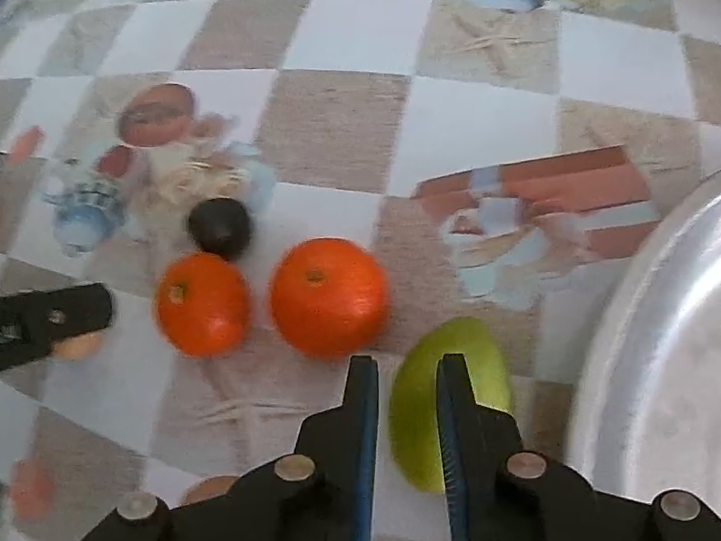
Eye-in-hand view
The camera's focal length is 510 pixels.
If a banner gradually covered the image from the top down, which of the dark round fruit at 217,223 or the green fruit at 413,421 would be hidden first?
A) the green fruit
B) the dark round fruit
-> B
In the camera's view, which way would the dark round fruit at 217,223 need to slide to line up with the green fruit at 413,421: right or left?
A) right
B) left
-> A
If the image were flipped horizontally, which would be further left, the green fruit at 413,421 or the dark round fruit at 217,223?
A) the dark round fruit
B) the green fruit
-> B
